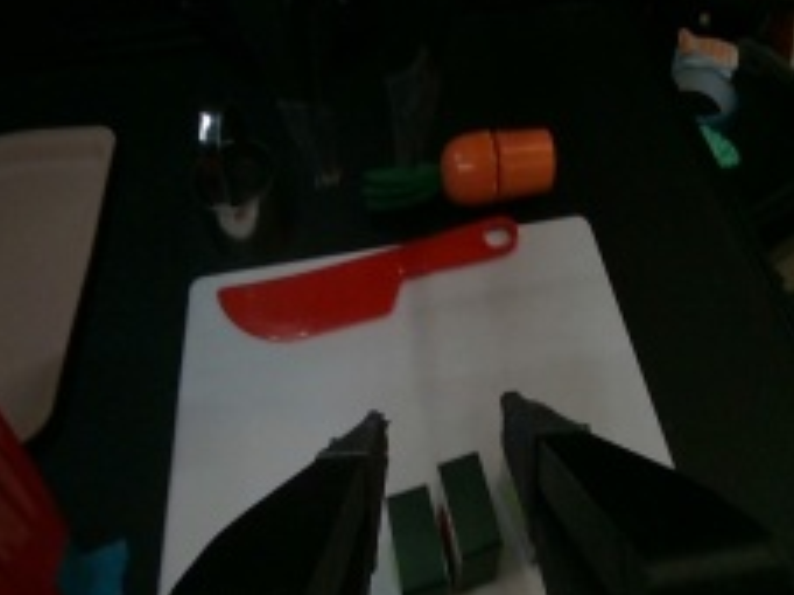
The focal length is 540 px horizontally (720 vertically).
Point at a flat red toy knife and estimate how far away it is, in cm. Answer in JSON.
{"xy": [355, 285], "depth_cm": 33.1}
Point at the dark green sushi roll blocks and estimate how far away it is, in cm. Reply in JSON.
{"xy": [417, 544], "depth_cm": 22.3}
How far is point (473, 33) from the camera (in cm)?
45.7
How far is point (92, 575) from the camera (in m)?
0.26
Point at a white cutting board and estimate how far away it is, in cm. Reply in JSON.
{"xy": [288, 418], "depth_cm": 29.3}
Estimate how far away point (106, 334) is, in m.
0.32
